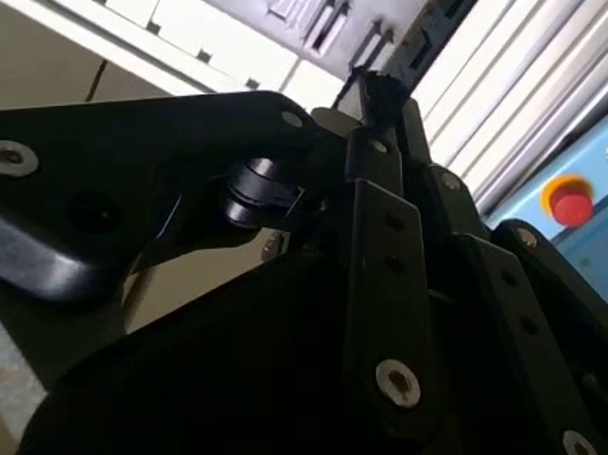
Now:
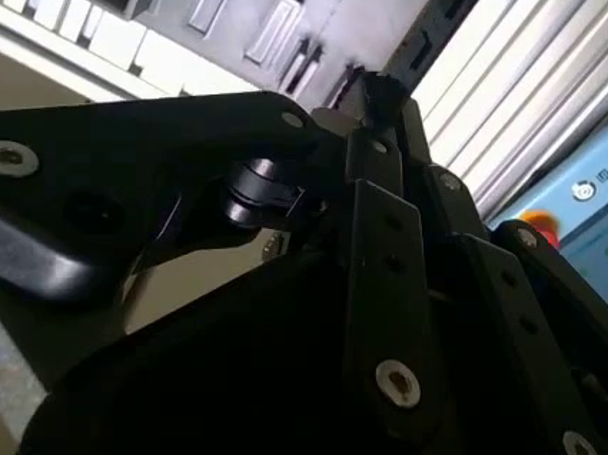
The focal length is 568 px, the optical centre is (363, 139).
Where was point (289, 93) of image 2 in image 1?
[313, 54]
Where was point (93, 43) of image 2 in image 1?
out of view
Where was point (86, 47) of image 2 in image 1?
[103, 3]
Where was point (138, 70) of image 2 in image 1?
[156, 28]
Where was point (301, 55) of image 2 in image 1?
[328, 8]
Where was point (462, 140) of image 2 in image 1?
[492, 103]
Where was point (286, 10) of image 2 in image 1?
out of view
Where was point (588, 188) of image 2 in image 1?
out of view
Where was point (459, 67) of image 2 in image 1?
[491, 25]
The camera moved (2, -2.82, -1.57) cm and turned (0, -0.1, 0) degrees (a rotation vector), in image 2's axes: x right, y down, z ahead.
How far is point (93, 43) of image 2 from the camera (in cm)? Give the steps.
In image 1: out of view, so can't triangulate
Estimated depth ≈ 40.0 cm
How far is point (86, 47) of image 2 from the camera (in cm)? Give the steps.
In image 1: (103, 3)
Lens distortion: small
With the camera's turn undone = (103, 3) rotated by (0, 0.1, 0) degrees = (104, 3)
Disparity in y = 3 - 47 = -44 px
Pixels from centre = 3 - 139 = -136 px
Depth = (focal length * move down - pixels from centre * move ahead) / disparity = (568 * (-2.82) - (-136) * (-1.57)) / (-44) = (-1601.76 - 213.52) / (-44) = -1815.28 / (-44) = 41.3 cm
